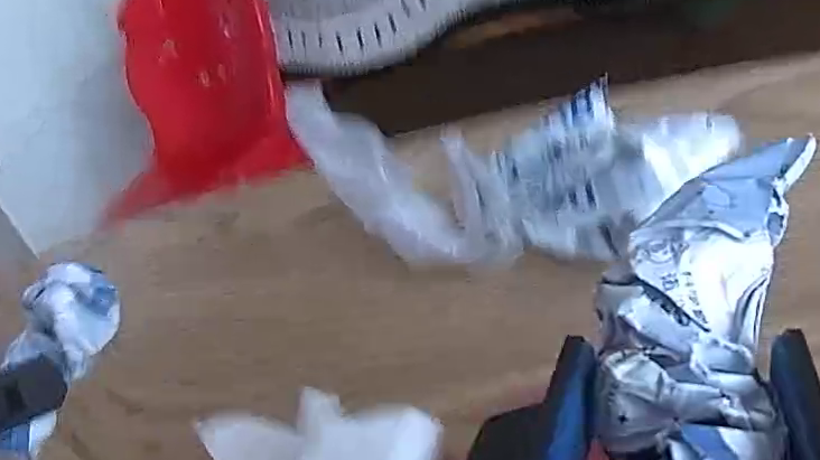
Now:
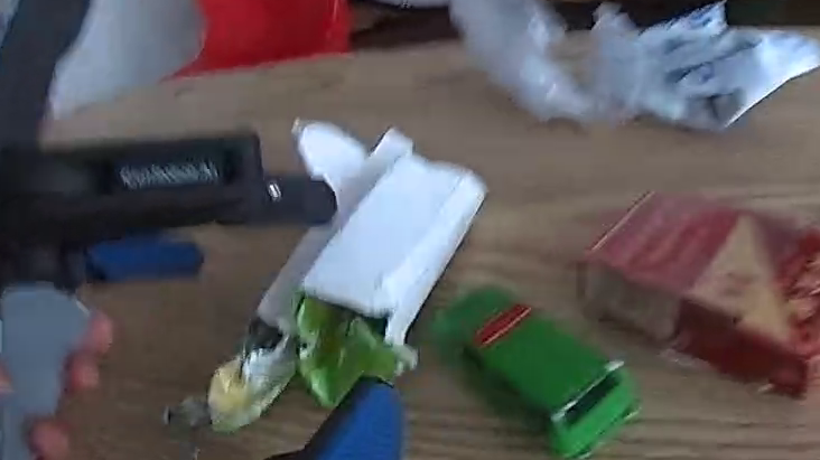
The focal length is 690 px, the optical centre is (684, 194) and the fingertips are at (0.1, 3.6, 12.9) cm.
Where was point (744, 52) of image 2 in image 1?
[627, 162]
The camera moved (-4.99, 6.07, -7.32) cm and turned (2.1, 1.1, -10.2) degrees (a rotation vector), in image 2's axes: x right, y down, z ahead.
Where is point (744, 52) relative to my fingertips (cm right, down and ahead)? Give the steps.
Same point in image 1: (627, 162)
Lens distortion: small
With the camera's turn undone = (627, 162) rotated by (-2.1, -1.1, 10.2) degrees = (618, 176)
Shift in x = 618 - 744 = -126 px
Pixels from centre = 618 - 684 = -66 px
Depth = (focal length * move right - pixels from centre * move ahead) / shift = (690 * (-4.99) - (-66) * (-7.32)) / (-126) = (-3443.1 - 483.12) / (-126) = -3926.22 / (-126) = 31.2 cm
Right of the camera = (x - centre x) * depth / focal length = (744 - 684) * 31.2 / 690 = 2.7 cm
Down from the camera = (y - centre y) * depth / focal length = (52 - 194) * 31.2 / 690 = -6.4 cm
Offset = (right, down, depth) - fingertips = (2.7, -6.4, 31.2) - (0.1, 3.6, 12.9) = (2.6, -10.0, 18.3) cm
Would closing now pinch that exact spot? no
